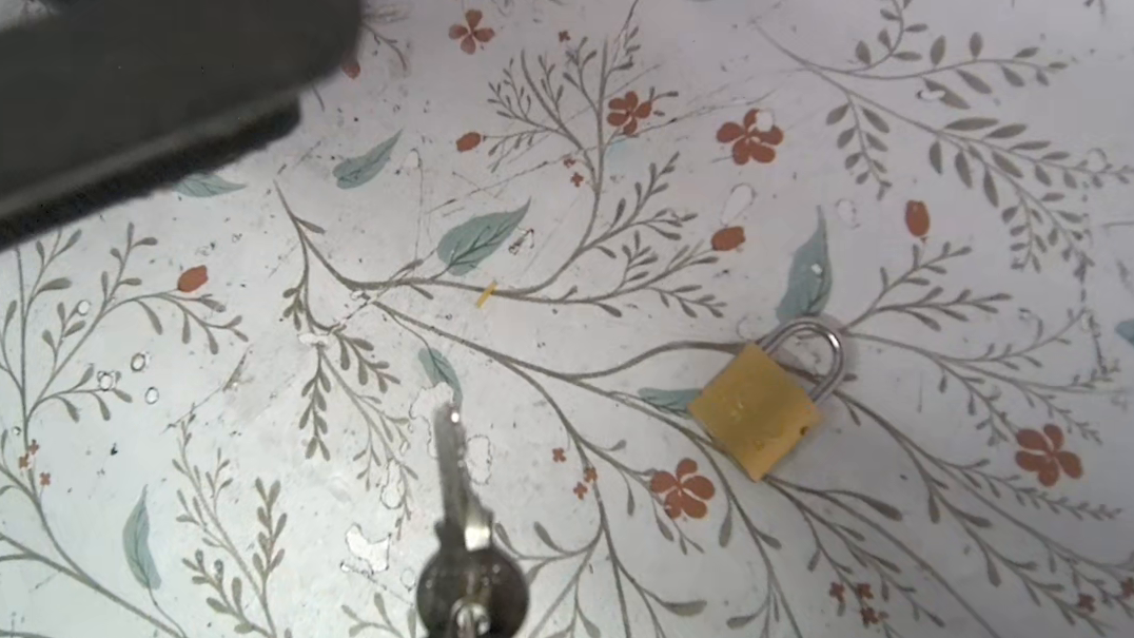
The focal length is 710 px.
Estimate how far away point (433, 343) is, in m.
0.213
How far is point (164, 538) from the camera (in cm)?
21.7
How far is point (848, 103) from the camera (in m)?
0.203
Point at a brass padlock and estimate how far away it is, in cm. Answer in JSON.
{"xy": [753, 405], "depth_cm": 18.2}
